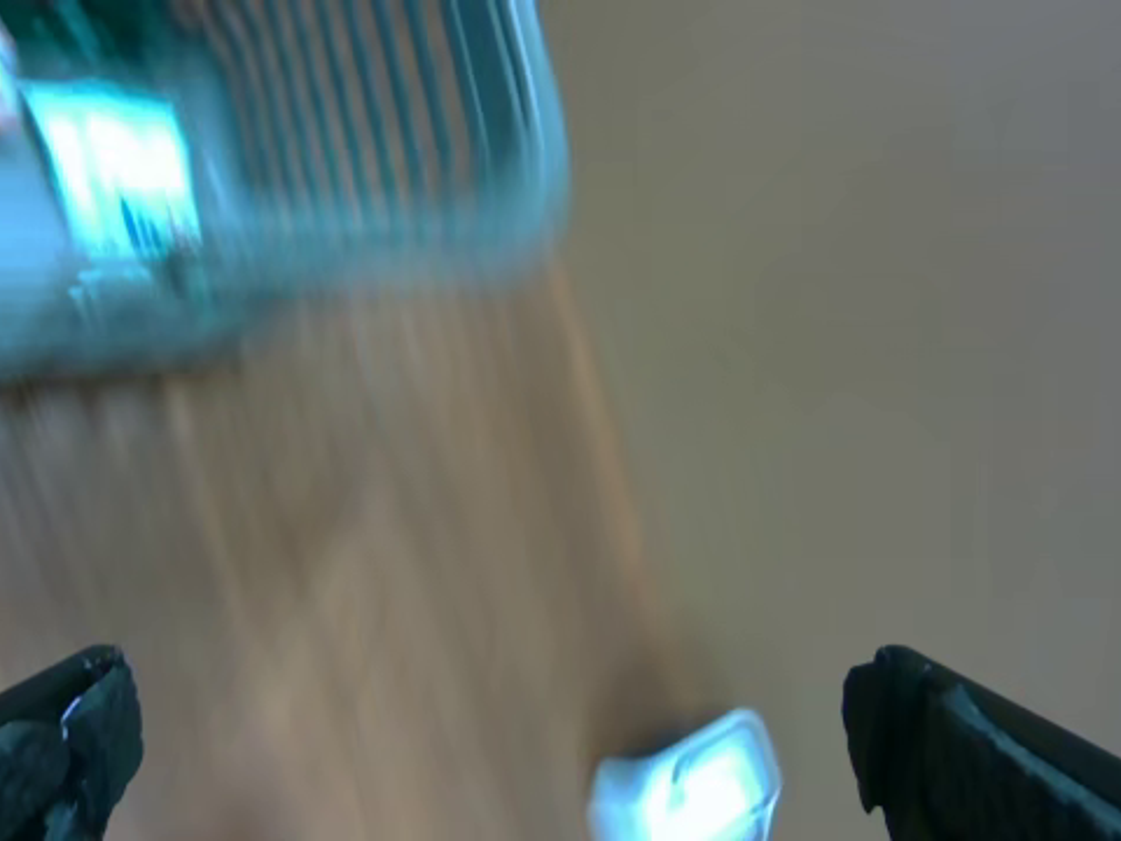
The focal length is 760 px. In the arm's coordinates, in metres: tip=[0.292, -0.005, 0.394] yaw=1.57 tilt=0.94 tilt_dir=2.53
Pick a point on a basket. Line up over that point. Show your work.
Basket: pixel (370, 117)
Going straight down, the gripper lands at: (26, 636)
Error right in the image ≈ 0.090 m
Error up in the image ≈ 0.262 m
Image right, in the arm's axes = (cos(yaw), sin(yaw)) = (cos(1.57), sin(1.57)) = (0.001, 1.000)
Image up, in the arm's axes = (-sin(yaw), cos(yaw)) = (-1.000, 0.001)
Move = error right × image right + error up × image up = 0.090 × (0.001, 1.000) + 0.262 × (-1.000, 0.001) = (-0.262, 0.090) m
New position = tip + move = (0.292, -0.005) + (-0.262, 0.090) = (0.030, 0.085) m
Length of the move = √((-0.262)² + 0.090²) = 0.277 m
Lined up to begin with (within 0.02 m)? 0.277 ≥ 0.02, so no
